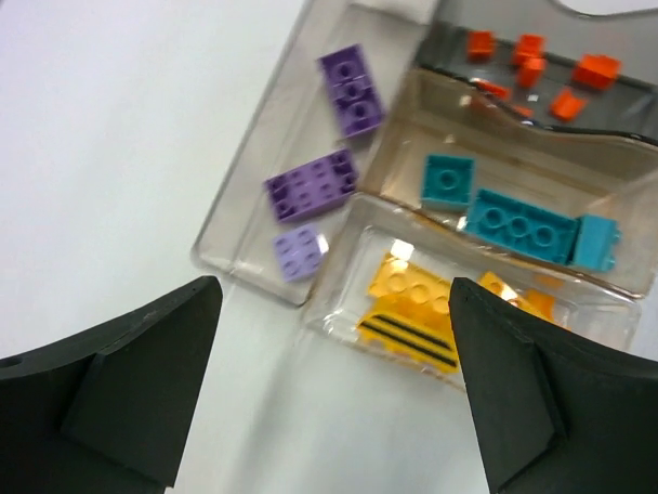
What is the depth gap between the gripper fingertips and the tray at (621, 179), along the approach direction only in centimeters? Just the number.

11.5

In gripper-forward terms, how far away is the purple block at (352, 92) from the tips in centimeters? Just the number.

18.4

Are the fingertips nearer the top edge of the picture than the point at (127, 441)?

yes

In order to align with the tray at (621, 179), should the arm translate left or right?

right

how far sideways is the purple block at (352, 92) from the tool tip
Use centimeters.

0.8 right

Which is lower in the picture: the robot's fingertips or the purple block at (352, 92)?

the robot's fingertips

